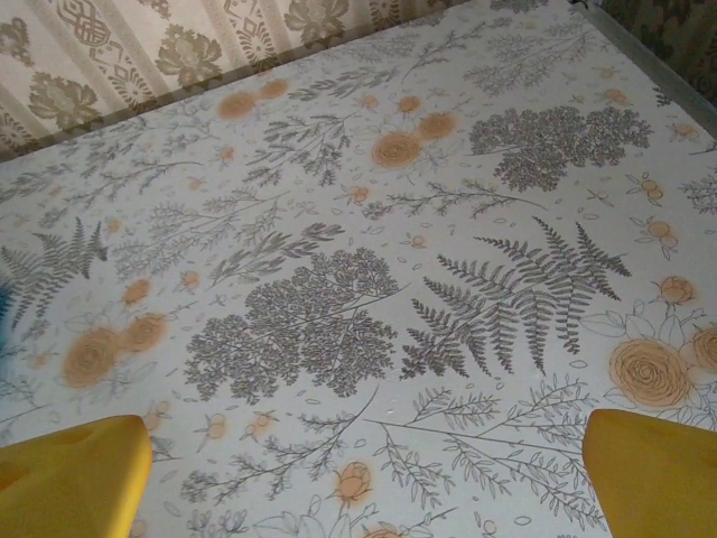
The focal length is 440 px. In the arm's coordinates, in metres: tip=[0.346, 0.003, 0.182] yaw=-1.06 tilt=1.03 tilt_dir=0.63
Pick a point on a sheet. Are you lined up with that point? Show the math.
Sheet: at (364, 274)
Spot straight below the gripper: (429, 504)
Gap right in the image ≈ -0.031 m
Gap up in the image ≈ 0.146 m
Image right, in the arm's axes = (cos(yaw), sin(yaw)) = (cos(-1.06), sin(-1.06)) = (0.489, -0.872)
Image up, in the arm's axes = (-sin(yaw), cos(yaw)) = (0.872, 0.489)
Move = gap right × image right + gap up × image up = -0.031 × (0.489, -0.872) + 0.146 × (0.872, 0.489) = (0.112, 0.098) m
Target = tip + move = (0.346, 0.003) + (0.112, 0.098) = (0.458, 0.101) m
Distance to move = √(0.112² + 0.098²) = 0.149 m
Lined up (within 0.02 m)? 0.149 ≥ 0.02, so no
